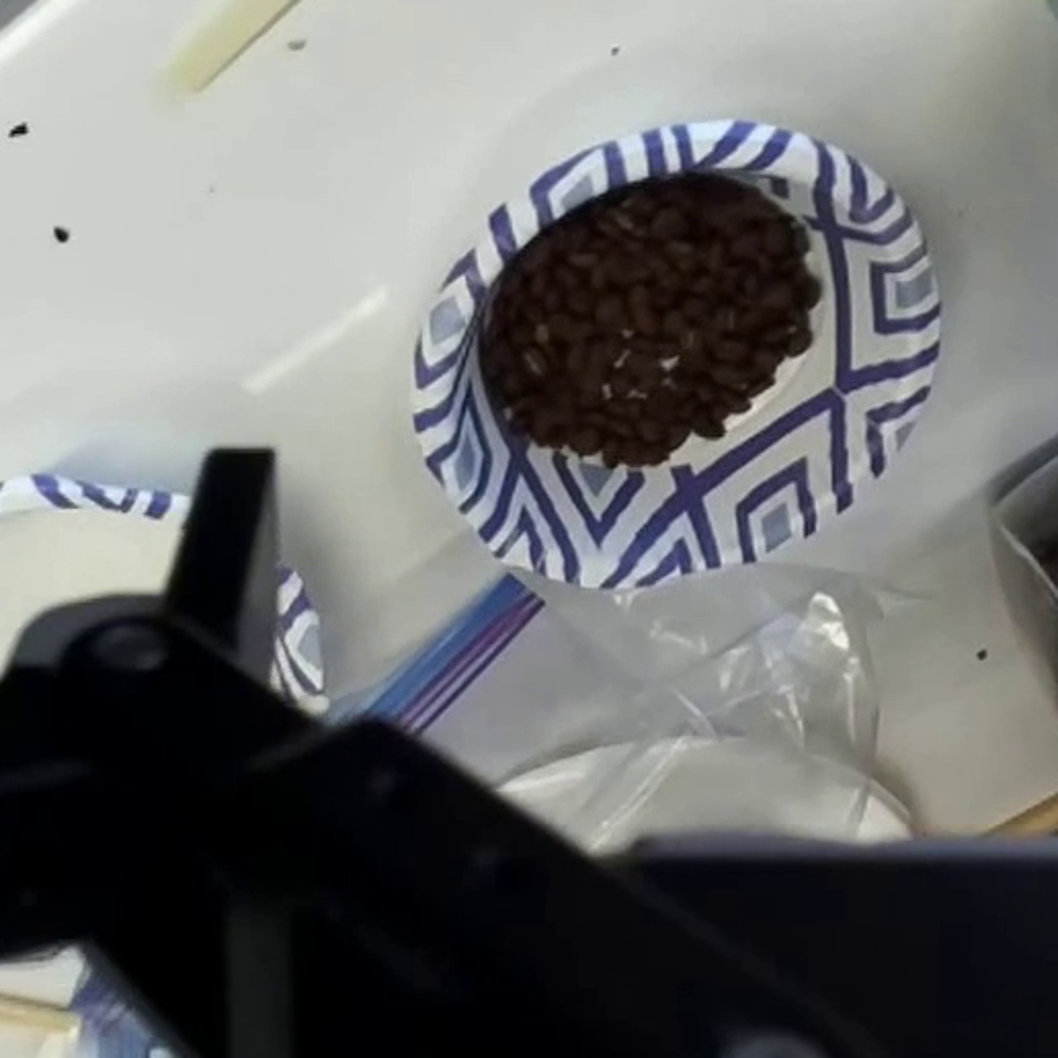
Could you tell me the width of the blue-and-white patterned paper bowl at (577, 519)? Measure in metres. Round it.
Around 0.15 m.
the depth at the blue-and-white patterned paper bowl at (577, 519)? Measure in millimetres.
Around 455 mm.
